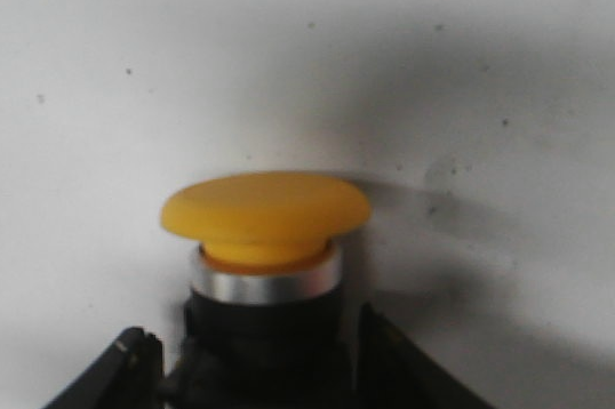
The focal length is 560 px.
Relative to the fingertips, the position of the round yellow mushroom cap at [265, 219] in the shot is higher.
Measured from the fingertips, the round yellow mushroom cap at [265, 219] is 3.8 centimetres away.
